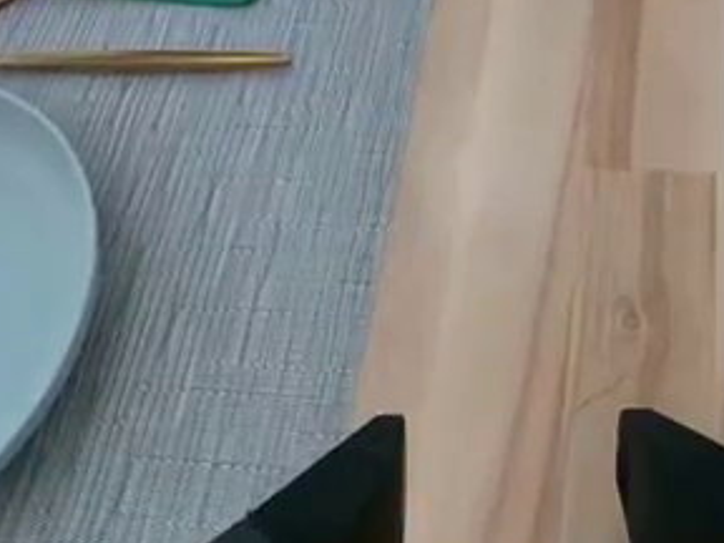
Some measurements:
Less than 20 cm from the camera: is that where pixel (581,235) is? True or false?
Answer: false
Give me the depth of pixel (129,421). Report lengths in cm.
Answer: Its depth is about 27.8 cm.
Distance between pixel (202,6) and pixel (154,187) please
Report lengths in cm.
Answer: Best guess: 9.6 cm.
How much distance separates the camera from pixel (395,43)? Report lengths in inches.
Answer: About 13.4 in from the camera.
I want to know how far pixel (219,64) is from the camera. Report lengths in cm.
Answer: Maybe 34.9 cm.
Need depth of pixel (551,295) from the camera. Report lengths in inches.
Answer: 10.7 in.
